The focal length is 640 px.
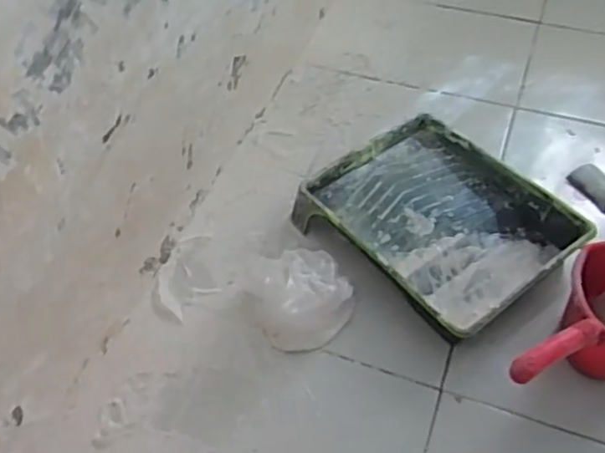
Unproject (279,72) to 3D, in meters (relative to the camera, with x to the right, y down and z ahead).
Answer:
(-0.045, -0.293, 1.210)

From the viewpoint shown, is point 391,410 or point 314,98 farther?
point 314,98

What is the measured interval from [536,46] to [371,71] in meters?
0.329

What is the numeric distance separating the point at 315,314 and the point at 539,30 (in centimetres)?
81.0

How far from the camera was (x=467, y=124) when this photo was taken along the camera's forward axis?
115.5 cm

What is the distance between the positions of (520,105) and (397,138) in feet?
1.149

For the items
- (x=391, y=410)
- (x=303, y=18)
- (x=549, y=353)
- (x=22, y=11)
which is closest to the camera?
(x=22, y=11)

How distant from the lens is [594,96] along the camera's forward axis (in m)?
1.202

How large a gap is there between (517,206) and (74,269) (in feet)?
2.099

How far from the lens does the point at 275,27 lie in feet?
3.773

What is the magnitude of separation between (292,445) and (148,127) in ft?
1.445

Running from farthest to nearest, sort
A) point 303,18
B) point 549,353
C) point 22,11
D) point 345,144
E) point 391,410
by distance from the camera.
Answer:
point 303,18, point 345,144, point 391,410, point 549,353, point 22,11

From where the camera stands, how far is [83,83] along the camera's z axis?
0.666 m

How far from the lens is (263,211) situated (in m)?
1.032

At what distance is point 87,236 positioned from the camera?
2.467ft

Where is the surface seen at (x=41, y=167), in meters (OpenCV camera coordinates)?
(-0.267, -0.060, 0.640)

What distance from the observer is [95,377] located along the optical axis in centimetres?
82.8

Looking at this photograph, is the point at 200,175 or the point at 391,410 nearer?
the point at 391,410

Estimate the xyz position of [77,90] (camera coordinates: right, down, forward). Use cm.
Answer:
(-23.6, -14.3, 66.0)

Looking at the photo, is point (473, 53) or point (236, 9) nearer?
point (236, 9)

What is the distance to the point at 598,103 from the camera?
120.0 centimetres

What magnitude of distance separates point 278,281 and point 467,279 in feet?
0.937

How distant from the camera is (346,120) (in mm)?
1155
